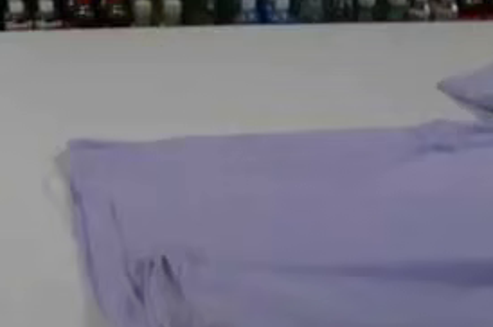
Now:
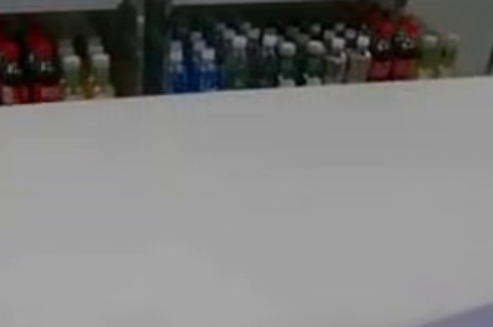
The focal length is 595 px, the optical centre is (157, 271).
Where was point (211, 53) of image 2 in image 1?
[285, 1]
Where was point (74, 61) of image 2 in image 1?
[146, 6]
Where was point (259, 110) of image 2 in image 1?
[311, 43]
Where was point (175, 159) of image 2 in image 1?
[217, 83]
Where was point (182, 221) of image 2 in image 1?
[213, 137]
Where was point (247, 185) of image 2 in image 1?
[283, 110]
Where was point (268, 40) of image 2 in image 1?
out of view
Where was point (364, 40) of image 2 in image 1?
out of view
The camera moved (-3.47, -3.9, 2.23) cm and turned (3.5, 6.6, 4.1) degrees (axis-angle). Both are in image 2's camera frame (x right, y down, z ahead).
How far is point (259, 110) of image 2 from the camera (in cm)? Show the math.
In image 1: (311, 43)
Lens distortion: small
Corrected for the turn = (311, 43) rotated by (-3.5, -6.6, -4.1) degrees = (223, 81)
Disparity in x = 223 − 259 = -36 px
Pixels from centre = 223 − 157 = 66 px
Depth = (focal length × move right − pixels from centre × move ahead) ÷ disparity = (595 × (-3.47) − 66 × 2.23) ÷ (-36) = (-2064.65 − 147.18) ÷ (-36) = -2211.83 ÷ (-36) = 61.4 cm
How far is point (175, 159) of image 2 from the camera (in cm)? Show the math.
In image 1: (217, 83)
Lens distortion: small
Corrected for the turn = (217, 83) rotated by (-3.5, -6.6, -4.1) degrees = (136, 122)
Disparity in x = 136 − 175 = -39 px
Pixels from centre = 136 − 157 = -21 px
Depth = (focal length × move right − pixels from centre × move ahead) ÷ disparity = (595 × (-3.47) − (-21) × 2.23) ÷ (-39) = (-2064.65 − (-46.83)) ÷ (-39) = -2017.82 ÷ (-39) = 51.7 cm
